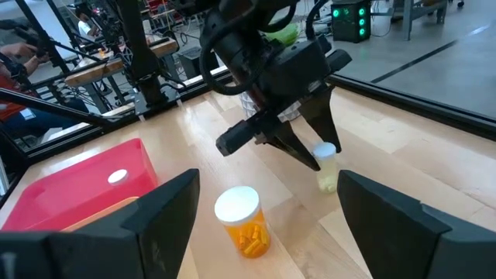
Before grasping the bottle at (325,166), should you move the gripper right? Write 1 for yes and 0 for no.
1
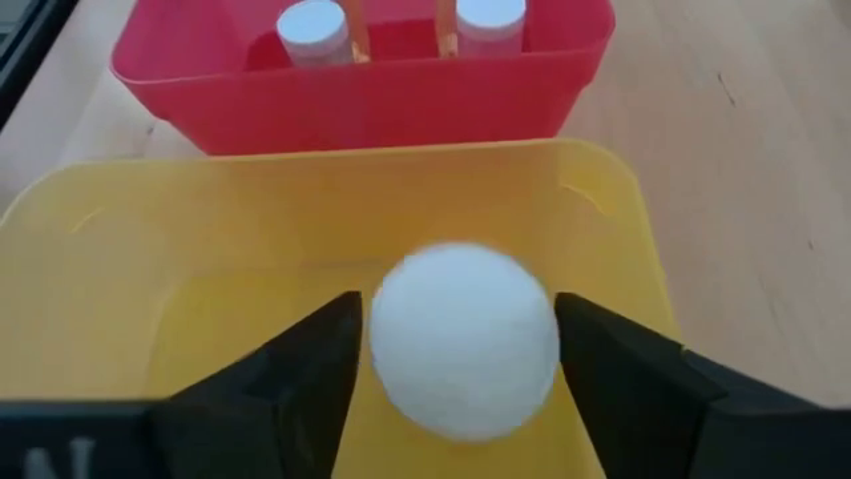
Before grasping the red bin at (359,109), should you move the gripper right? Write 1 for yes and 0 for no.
0
